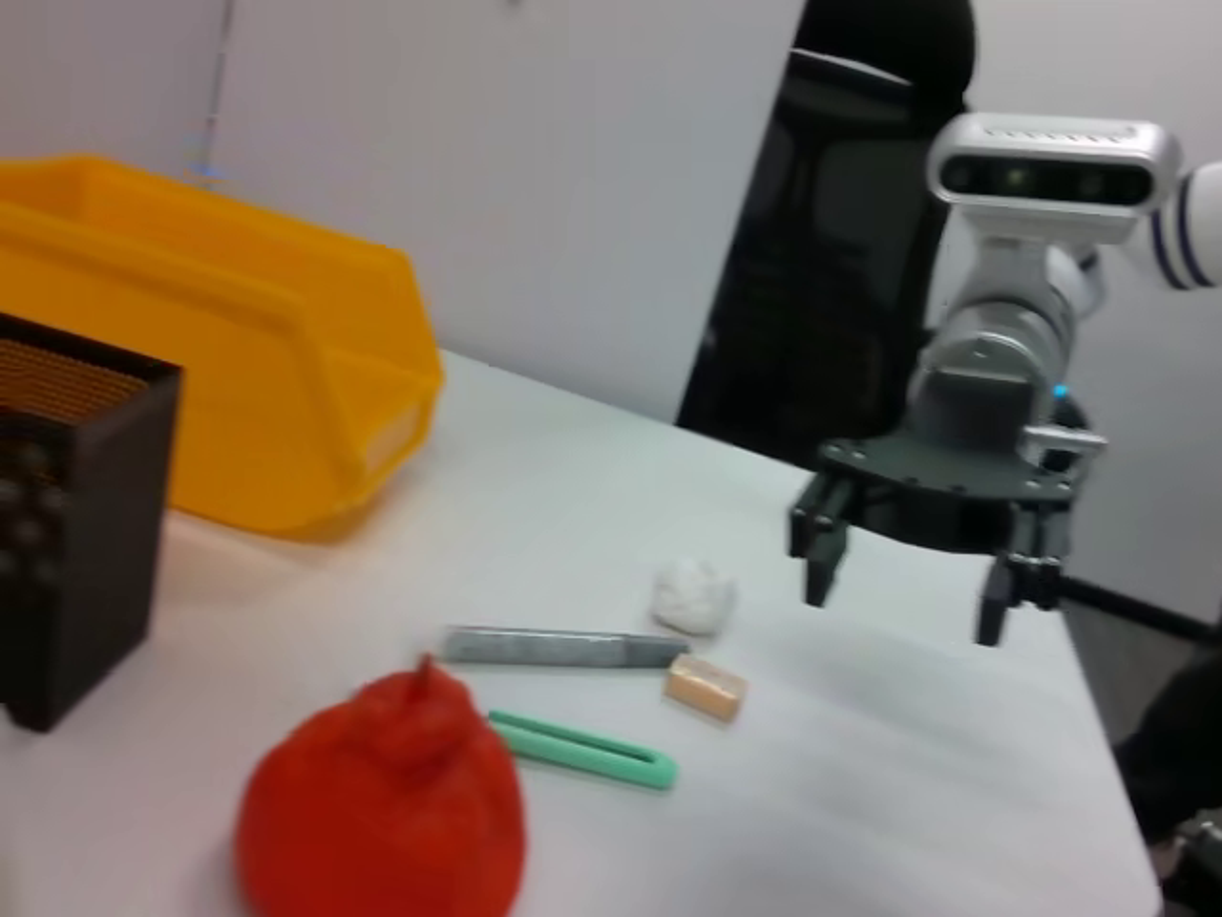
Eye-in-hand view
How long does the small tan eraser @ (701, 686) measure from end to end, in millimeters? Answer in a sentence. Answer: The maximum extent of the small tan eraser @ (701, 686) is roughly 32 millimeters.
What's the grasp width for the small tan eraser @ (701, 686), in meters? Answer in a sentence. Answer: Width-wise, the small tan eraser @ (701, 686) comes in at 0.021 meters.
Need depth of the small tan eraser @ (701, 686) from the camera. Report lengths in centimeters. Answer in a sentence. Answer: From the lens, the small tan eraser @ (701, 686) is about 49.4 centimeters away.
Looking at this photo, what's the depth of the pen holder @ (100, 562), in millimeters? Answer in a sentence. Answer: The pen holder @ (100, 562) lies at roughly 379 millimeters from the camera.
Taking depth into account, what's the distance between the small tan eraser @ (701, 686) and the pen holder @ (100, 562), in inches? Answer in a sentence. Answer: The direct distance between the small tan eraser @ (701, 686) and the pen holder @ (100, 562) works out to 9.6 inches.
